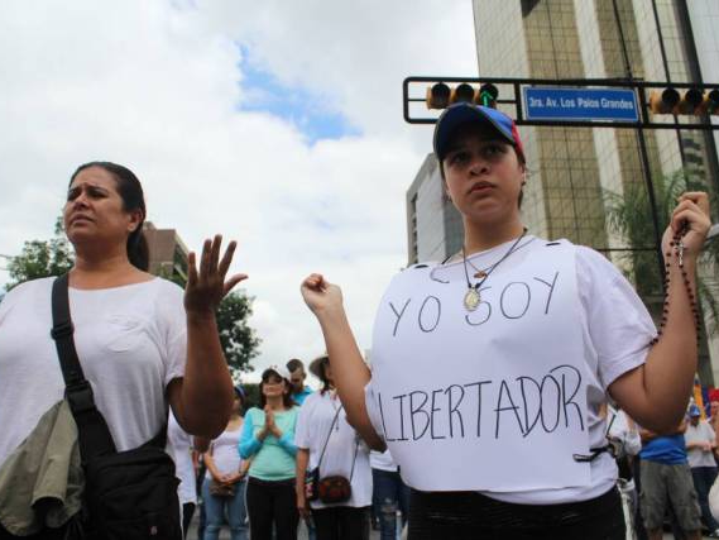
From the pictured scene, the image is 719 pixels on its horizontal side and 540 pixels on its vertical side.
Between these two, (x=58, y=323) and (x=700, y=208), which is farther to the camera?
(x=58, y=323)

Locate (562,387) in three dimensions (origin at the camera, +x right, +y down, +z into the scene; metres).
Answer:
(0.45, 0.26, 1.47)

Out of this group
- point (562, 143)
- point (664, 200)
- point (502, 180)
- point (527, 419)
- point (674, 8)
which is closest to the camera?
point (527, 419)

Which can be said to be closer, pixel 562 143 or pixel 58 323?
pixel 58 323

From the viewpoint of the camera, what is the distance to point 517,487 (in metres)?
1.42

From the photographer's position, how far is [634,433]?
6.23 m

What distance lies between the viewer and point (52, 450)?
66.0 inches

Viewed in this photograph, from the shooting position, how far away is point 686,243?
153cm

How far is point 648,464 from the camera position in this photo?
23.1 feet

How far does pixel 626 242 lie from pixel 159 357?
25.1 metres

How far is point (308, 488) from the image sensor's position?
5.42 m

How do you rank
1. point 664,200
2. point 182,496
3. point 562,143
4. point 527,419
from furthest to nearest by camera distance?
point 562,143 → point 664,200 → point 182,496 → point 527,419

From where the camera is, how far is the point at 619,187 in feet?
111

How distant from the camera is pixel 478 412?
4.95 feet

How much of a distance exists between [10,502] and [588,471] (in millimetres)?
1376

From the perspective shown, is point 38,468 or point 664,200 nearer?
point 38,468

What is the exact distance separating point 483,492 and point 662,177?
23.9 meters

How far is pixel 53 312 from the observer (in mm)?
1979

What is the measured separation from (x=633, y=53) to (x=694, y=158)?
31.0ft

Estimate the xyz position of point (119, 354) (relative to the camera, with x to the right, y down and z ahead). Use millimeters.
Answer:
(-694, 245, 1904)

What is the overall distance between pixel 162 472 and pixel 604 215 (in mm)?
25152

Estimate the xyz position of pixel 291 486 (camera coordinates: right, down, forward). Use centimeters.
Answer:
(-60, 190, 582)

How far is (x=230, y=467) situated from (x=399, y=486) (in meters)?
1.80
